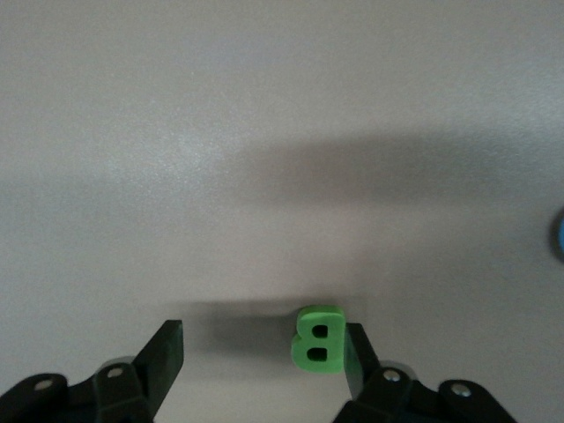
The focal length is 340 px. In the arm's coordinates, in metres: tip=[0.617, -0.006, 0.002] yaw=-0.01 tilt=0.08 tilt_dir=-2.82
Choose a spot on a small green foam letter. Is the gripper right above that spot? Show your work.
Small green foam letter: at (318, 344)
Going straight down, the gripper lands at: (264, 339)
Offset right in the image ≈ 0.027 m
Offset up in the image ≈ 0.002 m
Image right, in the arm's axes = (cos(yaw), sin(yaw)) = (cos(-0.01), sin(-0.01)) = (1.000, -0.010)
Image up, in the arm's axes = (-sin(yaw), cos(yaw)) = (0.010, 1.000)
Move = offset right · image right + offset up · image up = 0.027 · (1.000, -0.010) + 0.002 · (0.010, 1.000) = (0.027, 0.002) m
New position = tip + move = (0.617, -0.006) + (0.027, 0.002) = (0.644, -0.004) m
Length of the move = √(0.027² + 0.002²) = 0.027 m
Lined up (within 0.02 m)? 0.027 ≥ 0.02, so no
